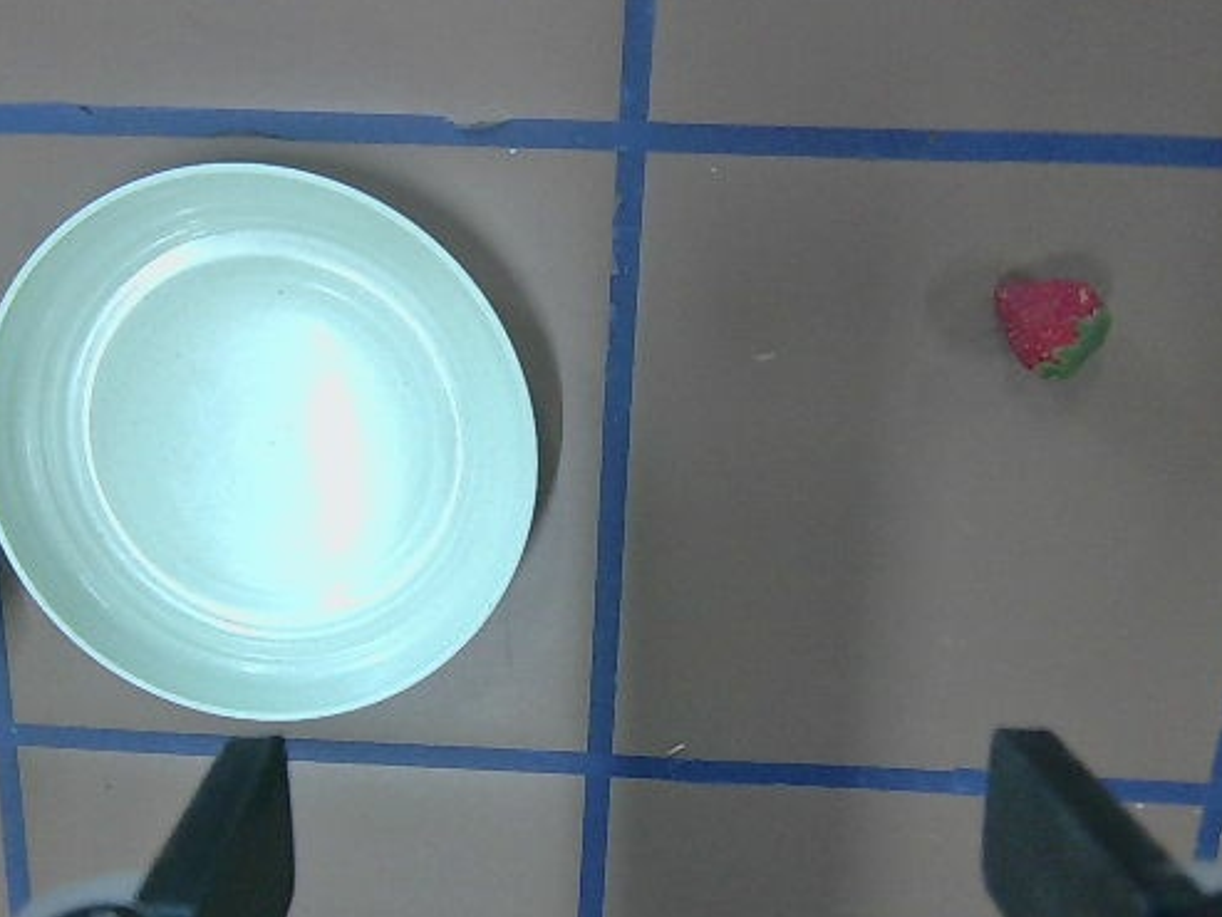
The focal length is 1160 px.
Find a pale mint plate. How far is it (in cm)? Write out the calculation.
Location: (254, 417)
Edges: (50, 236), (460, 646)
Span in pixels = sqrt((460 - 50)^2 + (646 - 236)^2) = 580 px
Real span: about 19.5 cm
Depth = focal length * real span / span in pixels = 1160 * 19.5 / 580 = 39.0 cm
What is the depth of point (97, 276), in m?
0.39
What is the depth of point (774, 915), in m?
0.47
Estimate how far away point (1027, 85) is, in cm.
37.9
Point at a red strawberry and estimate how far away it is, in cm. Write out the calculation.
Location: (1054, 318)
Edges: (1052, 281), (1052, 377)
Span in pixels = 377 - 281 = 96 px
Real span: about 3.1 cm
Depth = focal length * real span / span in pixels = 1160 * 3.1 / 96 = 37.5 cm
